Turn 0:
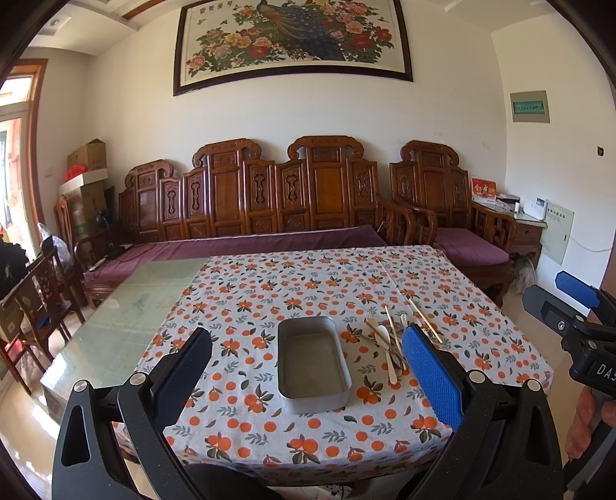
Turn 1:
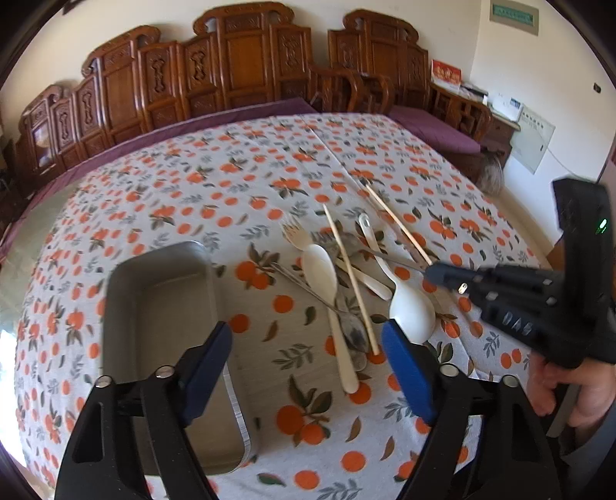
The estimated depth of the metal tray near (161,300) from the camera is 0.230 m.
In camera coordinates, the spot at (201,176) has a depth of 0.387 m.
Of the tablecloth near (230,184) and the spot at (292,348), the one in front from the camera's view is the spot at (292,348).
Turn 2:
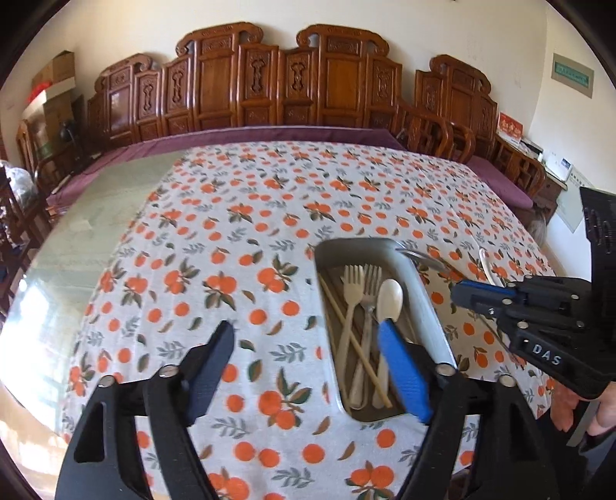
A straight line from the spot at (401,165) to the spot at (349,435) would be 0.650 m long.
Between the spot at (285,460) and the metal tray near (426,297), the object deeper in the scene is the metal tray near (426,297).
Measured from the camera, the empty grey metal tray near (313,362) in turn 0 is 0.461 m away.
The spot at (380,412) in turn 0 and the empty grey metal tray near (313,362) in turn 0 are 0.177 m apart.
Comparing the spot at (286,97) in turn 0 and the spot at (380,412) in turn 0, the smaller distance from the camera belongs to the spot at (380,412) in turn 0.
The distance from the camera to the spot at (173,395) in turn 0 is 0.069 m.
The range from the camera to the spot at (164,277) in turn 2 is 0.299 m.
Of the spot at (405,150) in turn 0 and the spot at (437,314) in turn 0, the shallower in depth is the spot at (437,314) in turn 0.
